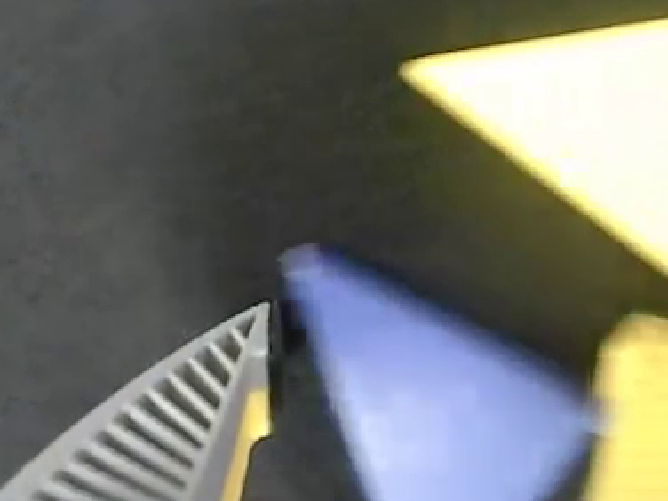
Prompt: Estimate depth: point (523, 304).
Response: 10.3 cm.

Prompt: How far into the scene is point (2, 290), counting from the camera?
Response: 10.9 cm.

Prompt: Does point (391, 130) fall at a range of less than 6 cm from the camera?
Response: Nope.

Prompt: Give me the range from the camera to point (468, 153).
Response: 9.7 cm.

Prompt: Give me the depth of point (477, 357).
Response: 10.5 cm.

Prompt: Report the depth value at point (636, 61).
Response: 9.3 cm.

